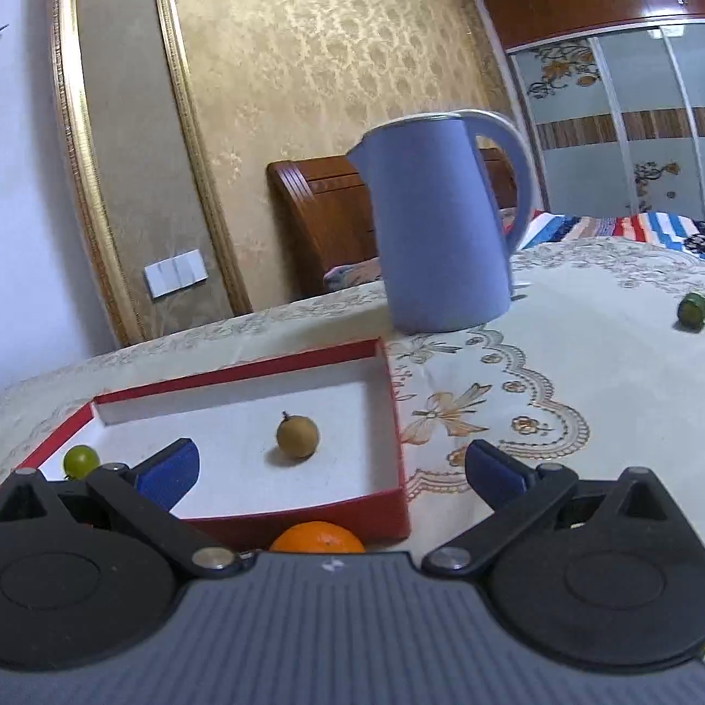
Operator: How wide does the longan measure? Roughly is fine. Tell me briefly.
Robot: The width of the longan is 29 millimetres.
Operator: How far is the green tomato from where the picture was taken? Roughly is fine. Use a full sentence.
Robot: As far as I can tell, the green tomato is 279 millimetres from the camera.
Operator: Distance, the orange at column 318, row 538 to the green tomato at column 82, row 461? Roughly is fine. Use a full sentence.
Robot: The 3D distance between the orange and the green tomato comes to 238 millimetres.
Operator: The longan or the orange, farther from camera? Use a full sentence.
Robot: Of the longan and the orange, the more remote from the camera is the longan.
